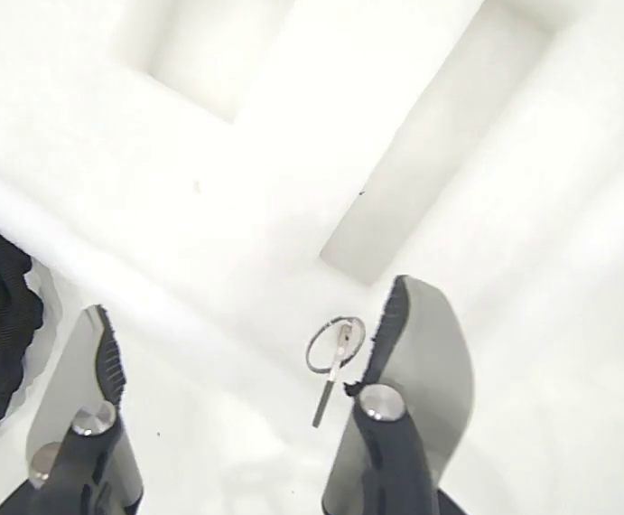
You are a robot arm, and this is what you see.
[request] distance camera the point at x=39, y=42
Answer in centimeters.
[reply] The depth is 15.6 cm.
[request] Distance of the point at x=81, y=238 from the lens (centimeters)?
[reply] 16.4 cm from the camera.
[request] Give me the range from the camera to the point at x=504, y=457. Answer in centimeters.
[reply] Estimated at 18.8 cm.
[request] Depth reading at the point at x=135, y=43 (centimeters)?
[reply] I'd say 15.6 cm.
